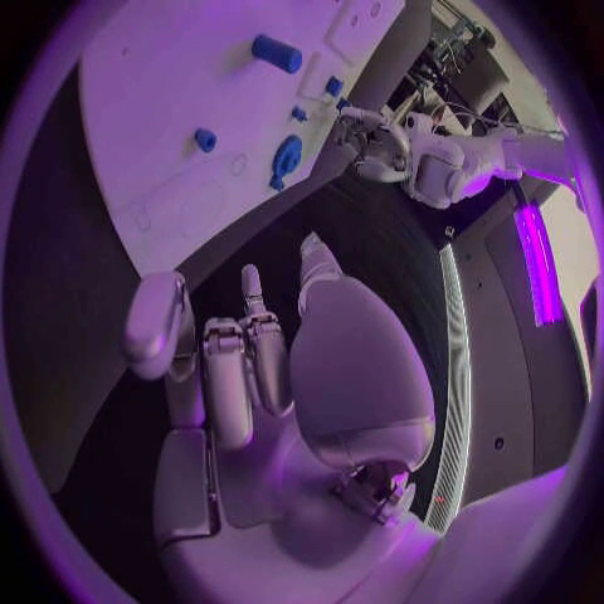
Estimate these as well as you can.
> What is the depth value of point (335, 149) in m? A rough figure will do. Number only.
0.4
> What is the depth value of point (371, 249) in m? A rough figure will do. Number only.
1.2
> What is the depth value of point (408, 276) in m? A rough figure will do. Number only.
1.3
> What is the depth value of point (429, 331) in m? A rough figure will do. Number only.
1.2
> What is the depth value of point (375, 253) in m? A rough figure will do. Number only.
1.2
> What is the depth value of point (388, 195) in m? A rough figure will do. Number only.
1.8
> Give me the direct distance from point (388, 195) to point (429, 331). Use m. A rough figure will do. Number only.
1.4
